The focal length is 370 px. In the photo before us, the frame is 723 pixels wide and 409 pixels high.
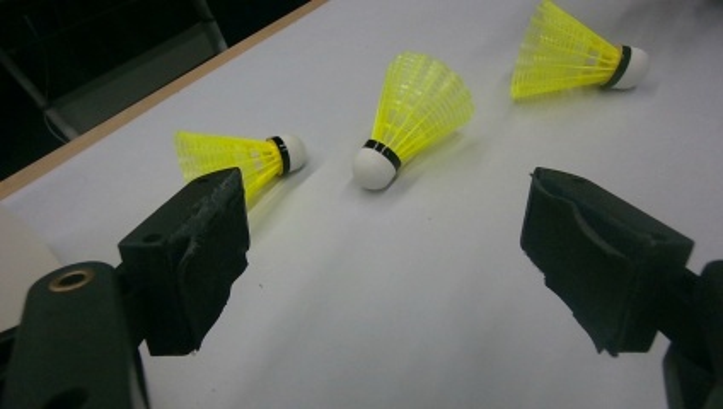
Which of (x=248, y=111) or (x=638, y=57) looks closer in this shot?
(x=638, y=57)

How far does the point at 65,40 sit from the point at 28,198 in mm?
1563

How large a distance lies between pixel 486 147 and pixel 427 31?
0.220 meters

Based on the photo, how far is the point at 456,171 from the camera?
232mm

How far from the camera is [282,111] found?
337mm

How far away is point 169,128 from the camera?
1.183 ft

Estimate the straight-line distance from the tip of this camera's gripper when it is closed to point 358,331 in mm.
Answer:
81

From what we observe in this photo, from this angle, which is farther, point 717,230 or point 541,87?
point 541,87

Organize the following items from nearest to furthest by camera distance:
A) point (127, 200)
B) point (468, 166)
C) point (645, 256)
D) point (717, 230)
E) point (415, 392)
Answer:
point (645, 256), point (415, 392), point (717, 230), point (468, 166), point (127, 200)

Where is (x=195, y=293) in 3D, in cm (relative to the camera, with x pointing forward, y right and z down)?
(7.6, -3.4, 1.8)

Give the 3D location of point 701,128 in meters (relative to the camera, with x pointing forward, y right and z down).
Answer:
(0.216, 0.200, -0.045)

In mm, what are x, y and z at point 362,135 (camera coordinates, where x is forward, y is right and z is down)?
(282, 1, -53)

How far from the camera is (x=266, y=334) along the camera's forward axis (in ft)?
0.581

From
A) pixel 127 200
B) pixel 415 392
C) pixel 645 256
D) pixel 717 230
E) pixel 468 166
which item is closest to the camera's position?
pixel 645 256

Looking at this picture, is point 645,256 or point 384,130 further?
point 384,130

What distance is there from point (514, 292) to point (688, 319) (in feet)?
0.348

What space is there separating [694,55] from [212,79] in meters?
0.448

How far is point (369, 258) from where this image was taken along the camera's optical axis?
0.198m

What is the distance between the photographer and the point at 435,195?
0.723 ft

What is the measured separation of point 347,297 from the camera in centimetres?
18.3

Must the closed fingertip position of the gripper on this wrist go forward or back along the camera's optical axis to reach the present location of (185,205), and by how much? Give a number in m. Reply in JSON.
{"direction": "back", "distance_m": 0.028}

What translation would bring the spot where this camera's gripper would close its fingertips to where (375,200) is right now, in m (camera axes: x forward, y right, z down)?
(0.116, -0.001, -0.005)

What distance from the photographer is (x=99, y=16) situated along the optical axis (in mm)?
1485

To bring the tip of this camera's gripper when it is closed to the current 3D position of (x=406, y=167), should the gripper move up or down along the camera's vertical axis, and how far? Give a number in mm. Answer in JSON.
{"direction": "up", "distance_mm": 26}

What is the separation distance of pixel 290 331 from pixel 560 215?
0.133 metres

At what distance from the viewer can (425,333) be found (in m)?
0.162

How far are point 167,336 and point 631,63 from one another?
29.3 cm
